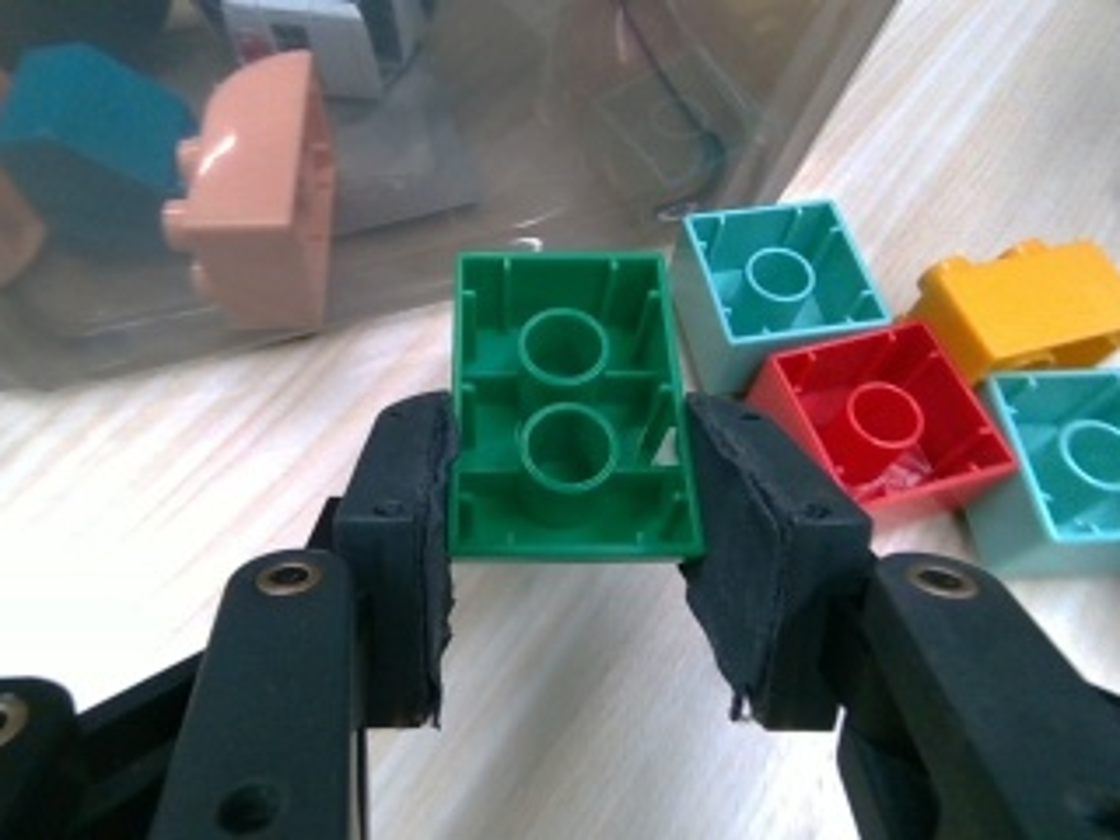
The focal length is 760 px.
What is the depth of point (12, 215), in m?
0.114
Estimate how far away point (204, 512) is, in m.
0.147
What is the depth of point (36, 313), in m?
0.135
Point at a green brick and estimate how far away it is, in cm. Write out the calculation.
Location: (572, 404)
Edge pixels: (453, 407), (684, 407)
Span in the image = 684 − 453 = 231 px
Real span ≈ 3.0 cm
Depth = focal length × real span / span in the image = 760 × 3.0 / 231 = 9.9 cm
